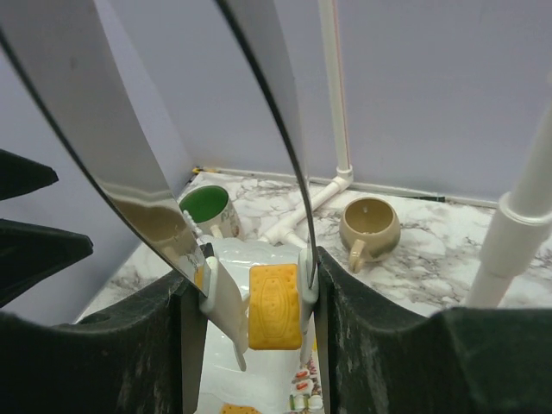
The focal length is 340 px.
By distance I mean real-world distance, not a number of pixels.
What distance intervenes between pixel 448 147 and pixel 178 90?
588 millimetres

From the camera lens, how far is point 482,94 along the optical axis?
0.517 metres

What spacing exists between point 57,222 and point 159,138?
30.7 cm

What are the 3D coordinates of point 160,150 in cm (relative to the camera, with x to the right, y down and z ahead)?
(-29.3, -14.7, 83.9)

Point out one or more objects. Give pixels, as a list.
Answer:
- yellow biscuit (274,305)

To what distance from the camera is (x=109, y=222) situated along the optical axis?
73.2 cm

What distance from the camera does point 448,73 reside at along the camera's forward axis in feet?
1.692

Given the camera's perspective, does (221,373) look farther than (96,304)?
No

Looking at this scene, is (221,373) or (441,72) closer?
(221,373)

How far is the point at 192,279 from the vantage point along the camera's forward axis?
114 millimetres

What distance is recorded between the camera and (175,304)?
0.337 ft

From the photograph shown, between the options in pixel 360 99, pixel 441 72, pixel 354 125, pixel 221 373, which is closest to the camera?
pixel 221 373

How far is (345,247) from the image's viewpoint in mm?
634

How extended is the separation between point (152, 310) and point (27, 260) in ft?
0.400

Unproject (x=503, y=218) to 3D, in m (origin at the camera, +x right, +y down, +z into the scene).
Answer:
(0.154, 0.006, 0.229)

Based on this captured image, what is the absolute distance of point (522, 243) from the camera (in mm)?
229

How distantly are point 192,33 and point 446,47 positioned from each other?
1.497 ft

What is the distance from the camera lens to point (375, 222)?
0.597 meters
